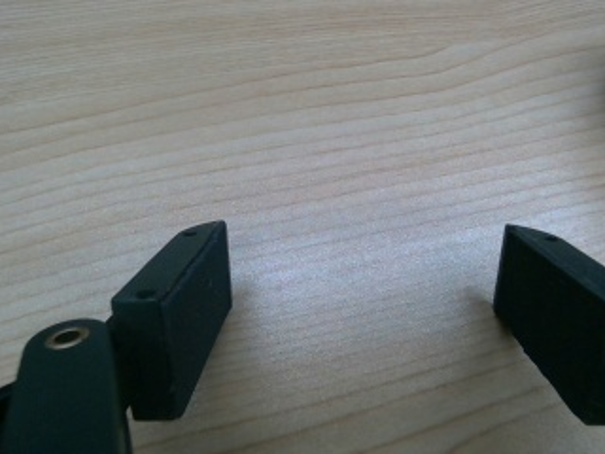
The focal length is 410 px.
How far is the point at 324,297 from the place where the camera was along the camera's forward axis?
108 mm

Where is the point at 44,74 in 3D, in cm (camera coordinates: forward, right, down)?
(15.4, -9.4, -5.5)

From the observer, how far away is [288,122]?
0.139m

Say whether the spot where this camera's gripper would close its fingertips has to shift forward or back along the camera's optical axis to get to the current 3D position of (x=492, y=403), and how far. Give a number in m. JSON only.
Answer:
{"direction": "back", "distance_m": 0.020}

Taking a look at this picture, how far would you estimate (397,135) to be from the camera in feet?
0.442

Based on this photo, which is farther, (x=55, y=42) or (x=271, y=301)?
(x=55, y=42)

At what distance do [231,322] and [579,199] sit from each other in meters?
0.108

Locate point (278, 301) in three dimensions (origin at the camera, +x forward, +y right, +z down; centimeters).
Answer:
(10.8, -0.6, 2.0)

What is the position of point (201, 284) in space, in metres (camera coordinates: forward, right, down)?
(0.075, -0.018, 0.010)

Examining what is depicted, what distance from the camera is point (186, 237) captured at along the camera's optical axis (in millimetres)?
83

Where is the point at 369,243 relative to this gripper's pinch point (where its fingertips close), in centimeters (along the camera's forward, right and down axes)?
(0.3, 0.3, -0.3)

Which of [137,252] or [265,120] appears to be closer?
[137,252]

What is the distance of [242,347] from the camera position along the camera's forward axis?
0.337 ft

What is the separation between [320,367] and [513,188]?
80mm

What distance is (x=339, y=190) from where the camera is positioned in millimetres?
124

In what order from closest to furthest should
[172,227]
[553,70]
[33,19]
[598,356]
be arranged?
[598,356] < [172,227] < [553,70] < [33,19]

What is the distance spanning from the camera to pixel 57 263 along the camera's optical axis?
0.116 metres

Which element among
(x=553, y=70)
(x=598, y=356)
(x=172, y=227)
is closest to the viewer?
(x=598, y=356)

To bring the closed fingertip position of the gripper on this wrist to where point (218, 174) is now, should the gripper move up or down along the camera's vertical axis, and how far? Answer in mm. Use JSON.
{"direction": "up", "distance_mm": 24}

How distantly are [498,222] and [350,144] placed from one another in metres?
0.051

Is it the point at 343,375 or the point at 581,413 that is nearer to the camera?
the point at 581,413

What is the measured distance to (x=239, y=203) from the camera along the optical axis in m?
0.124

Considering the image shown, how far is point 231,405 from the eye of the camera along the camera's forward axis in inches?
3.78

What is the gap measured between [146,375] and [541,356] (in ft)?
0.235

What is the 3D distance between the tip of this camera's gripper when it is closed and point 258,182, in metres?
0.039

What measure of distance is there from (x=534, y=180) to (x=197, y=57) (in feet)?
0.414

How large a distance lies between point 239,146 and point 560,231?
0.332 feet
